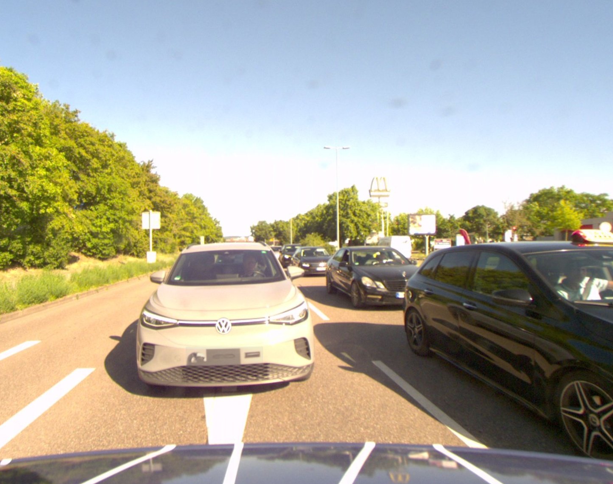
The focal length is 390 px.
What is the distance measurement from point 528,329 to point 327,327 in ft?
16.1

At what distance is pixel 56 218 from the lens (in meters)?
18.0

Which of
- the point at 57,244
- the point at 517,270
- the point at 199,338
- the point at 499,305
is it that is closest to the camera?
the point at 199,338

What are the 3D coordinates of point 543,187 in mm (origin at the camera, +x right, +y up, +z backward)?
(40191, 9419, -76772)

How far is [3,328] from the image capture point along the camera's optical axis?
7628 millimetres

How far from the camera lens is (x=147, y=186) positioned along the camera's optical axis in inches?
1499

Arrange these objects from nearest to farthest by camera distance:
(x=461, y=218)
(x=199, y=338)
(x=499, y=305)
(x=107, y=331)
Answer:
(x=199, y=338) < (x=499, y=305) < (x=107, y=331) < (x=461, y=218)

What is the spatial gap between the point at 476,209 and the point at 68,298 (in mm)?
68879

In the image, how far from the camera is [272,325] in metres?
3.69

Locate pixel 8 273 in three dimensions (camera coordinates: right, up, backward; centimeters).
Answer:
(-1357, -141, -1545)

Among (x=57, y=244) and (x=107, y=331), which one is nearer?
(x=107, y=331)

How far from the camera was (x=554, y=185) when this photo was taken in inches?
3016

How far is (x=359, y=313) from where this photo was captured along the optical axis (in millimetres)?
9424

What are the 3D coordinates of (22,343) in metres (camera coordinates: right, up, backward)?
(-5.34, -1.90, -6.42)

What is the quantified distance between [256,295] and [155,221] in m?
24.2

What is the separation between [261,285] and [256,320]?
1077 mm

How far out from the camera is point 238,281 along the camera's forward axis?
15.6 ft

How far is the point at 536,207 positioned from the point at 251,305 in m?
76.8

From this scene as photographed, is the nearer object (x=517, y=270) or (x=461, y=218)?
(x=517, y=270)

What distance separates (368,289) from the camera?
30.4 ft

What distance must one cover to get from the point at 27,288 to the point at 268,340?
896cm

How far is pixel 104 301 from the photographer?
11.9 m

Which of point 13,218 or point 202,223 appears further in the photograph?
point 202,223
